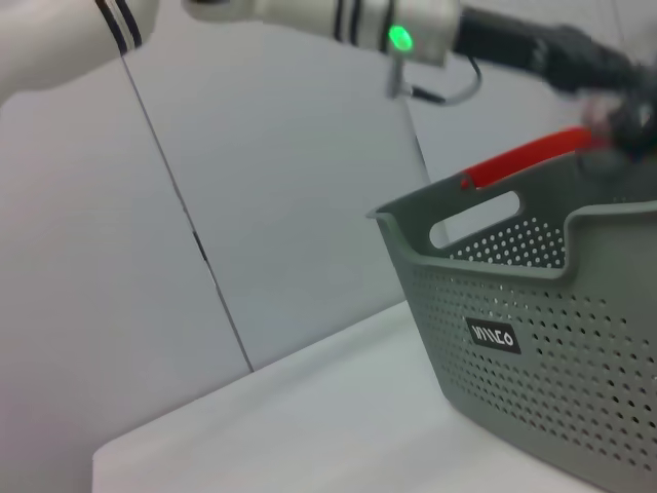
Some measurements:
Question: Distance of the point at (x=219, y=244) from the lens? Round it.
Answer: Close to 88 cm.

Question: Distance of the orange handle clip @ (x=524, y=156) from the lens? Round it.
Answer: Close to 65 cm.

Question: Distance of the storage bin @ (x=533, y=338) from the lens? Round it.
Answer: Close to 40 cm.

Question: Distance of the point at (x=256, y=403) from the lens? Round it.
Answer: Close to 77 cm.

